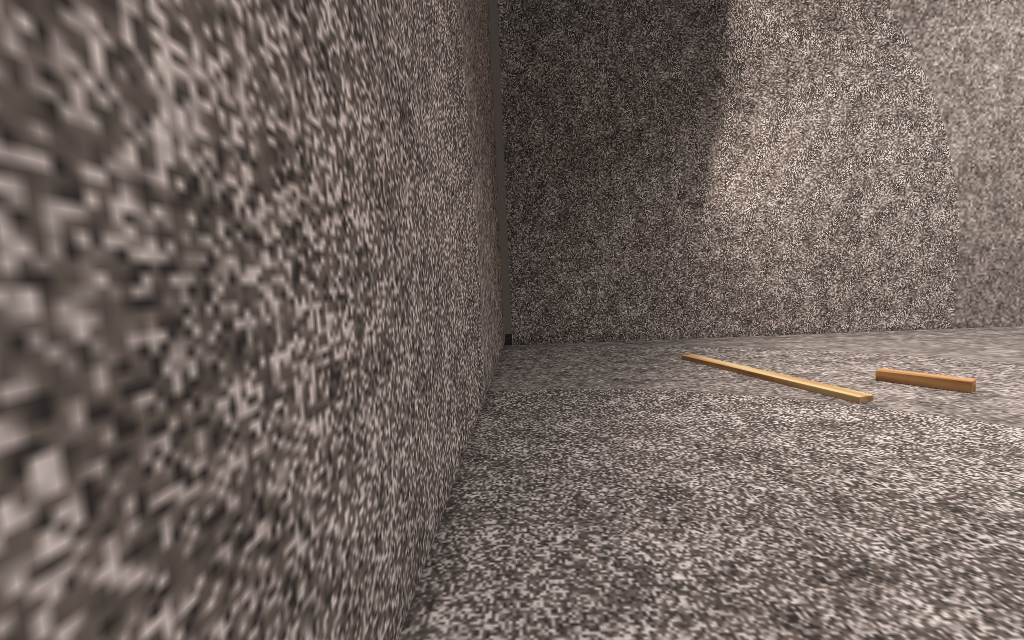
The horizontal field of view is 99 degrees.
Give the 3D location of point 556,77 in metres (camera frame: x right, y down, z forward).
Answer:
(0.243, -1.323, 2.398)

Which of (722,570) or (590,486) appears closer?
(722,570)

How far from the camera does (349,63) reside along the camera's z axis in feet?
1.304

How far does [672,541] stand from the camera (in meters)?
0.620

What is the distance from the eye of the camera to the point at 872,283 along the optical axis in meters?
2.440

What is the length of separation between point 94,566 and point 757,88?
297.2 cm

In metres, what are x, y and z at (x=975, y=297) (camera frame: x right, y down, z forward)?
(2.561, -0.124, 2.428)

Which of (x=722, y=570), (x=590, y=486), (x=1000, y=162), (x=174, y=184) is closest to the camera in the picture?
(x=174, y=184)

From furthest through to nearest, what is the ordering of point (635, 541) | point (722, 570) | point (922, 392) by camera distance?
point (922, 392)
point (635, 541)
point (722, 570)

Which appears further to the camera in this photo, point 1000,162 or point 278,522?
point 1000,162

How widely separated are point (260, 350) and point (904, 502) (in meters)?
0.924

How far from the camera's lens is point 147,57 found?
181 mm

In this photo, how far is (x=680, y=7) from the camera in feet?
7.689

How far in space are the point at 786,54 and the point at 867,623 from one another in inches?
109.64

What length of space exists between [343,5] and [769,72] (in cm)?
270.6

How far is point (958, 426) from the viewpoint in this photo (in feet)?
3.289

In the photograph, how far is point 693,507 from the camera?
707 mm

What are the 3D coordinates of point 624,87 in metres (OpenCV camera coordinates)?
(0.612, -1.265, 2.391)

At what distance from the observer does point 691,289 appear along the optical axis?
8.129 feet

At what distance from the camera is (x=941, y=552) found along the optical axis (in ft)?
1.875

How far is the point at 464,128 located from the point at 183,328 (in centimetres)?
111.7

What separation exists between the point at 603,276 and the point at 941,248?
184.5 centimetres

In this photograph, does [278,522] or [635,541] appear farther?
[635,541]
